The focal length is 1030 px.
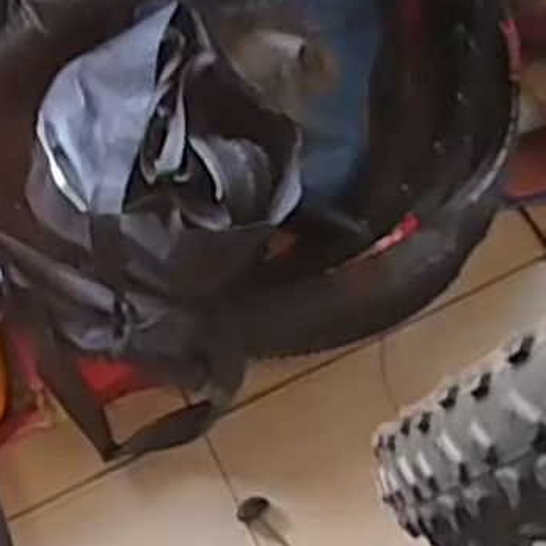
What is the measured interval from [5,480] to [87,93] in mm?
581

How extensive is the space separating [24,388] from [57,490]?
155 mm

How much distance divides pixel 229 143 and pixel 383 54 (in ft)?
0.812

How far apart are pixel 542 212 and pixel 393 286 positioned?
467 mm

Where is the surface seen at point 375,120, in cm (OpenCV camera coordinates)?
(12.5, -18.7, 124.3)

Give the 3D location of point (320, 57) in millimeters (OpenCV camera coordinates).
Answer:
(55, -249, 1168)

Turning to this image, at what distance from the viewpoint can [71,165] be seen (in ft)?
3.406

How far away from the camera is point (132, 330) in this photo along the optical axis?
3.816 feet

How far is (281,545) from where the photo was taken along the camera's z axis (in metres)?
1.395

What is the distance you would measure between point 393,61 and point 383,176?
0.455 feet

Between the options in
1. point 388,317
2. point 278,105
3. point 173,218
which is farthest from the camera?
point 388,317

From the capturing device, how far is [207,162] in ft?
3.409

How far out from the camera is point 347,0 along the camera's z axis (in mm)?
1191

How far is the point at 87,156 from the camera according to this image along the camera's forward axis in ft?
3.384

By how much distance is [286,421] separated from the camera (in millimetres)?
1431

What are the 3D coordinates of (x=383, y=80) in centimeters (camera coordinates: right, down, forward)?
(13.3, -23.2, 122.6)

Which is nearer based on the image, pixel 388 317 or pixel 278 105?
pixel 278 105

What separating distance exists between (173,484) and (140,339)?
32.1cm

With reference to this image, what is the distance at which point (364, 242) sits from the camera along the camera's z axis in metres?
1.216

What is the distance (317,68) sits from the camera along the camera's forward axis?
1.163m

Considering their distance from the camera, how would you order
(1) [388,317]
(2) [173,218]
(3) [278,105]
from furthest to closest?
(1) [388,317], (3) [278,105], (2) [173,218]

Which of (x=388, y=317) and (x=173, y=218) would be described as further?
(x=388, y=317)
